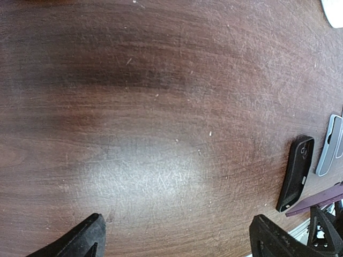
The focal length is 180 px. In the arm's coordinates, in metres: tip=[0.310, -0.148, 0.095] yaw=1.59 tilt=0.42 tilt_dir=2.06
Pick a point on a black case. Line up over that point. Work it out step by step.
Black case: pixel (296, 174)
Spot straight below the gripper: (144, 168)
Error right in the image ≈ 0.270 m
Error up in the image ≈ -0.065 m
Image right, in the arm's axes = (cos(yaw), sin(yaw)) = (cos(1.59), sin(1.59)) = (-0.019, 1.000)
Image up, in the arm's axes = (-sin(yaw), cos(yaw)) = (-1.000, -0.019)
Move = error right × image right + error up × image up = 0.270 × (-0.019, 1.000) + (-0.065) × (-1.000, -0.019) = (0.060, 0.271) m
New position = tip + move = (0.310, -0.148) + (0.060, 0.271) = (0.370, 0.123) m
Length of the move = √(0.060² + 0.271²) = 0.278 m
Already lined up (within 0.02 m)? 0.278 ≥ 0.02, so no
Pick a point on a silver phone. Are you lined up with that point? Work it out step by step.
Silver phone: pixel (329, 144)
Spot straight below the gripper: (144, 168)
Error right in the image ≈ 0.411 m
Error up in the image ≈ -0.025 m, after correcting for the viewing angle (in raw pixels, the point is above the landing spot)
Image right, in the arm's axes = (cos(yaw), sin(yaw)) = (cos(1.59), sin(1.59)) = (-0.019, 1.000)
Image up, in the arm's axes = (-sin(yaw), cos(yaw)) = (-1.000, -0.019)
Move = error right × image right + error up × image up = 0.411 × (-0.019, 1.000) + (-0.025) × (-1.000, -0.019) = (0.017, 0.411) m
New position = tip + move = (0.310, -0.148) + (0.017, 0.411) = (0.327, 0.263) m
Length of the move = √(0.017² + 0.411²) = 0.411 m
Lined up (within 0.02 m)? 0.411 ≥ 0.02, so no
